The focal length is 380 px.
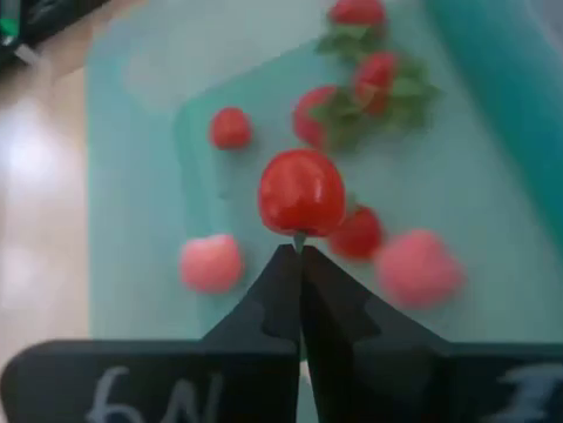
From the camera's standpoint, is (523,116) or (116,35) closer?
(523,116)

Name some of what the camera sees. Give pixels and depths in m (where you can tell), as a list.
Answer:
- thin stem [299, 240]
- round red fruit [299, 192]: 0.098 m

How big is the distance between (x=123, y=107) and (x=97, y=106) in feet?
0.09

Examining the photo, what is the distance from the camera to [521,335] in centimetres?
15.3

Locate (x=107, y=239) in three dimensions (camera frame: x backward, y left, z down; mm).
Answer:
(-244, 115, 18)

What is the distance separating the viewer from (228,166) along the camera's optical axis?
8.97 inches

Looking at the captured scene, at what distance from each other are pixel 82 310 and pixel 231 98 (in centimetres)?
16.5

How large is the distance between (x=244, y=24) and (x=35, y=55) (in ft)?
0.72

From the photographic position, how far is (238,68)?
249 mm

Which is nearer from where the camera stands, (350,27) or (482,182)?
(482,182)

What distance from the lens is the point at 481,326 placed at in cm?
15.9

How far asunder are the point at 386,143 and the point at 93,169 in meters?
0.20

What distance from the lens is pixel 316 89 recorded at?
0.678 ft

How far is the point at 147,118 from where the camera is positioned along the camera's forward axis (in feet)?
0.87

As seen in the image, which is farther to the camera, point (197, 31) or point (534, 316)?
point (197, 31)

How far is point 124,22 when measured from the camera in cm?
30.9

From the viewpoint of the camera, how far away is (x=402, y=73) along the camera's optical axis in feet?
0.65

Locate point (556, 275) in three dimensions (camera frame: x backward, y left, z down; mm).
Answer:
(-155, -108, 25)
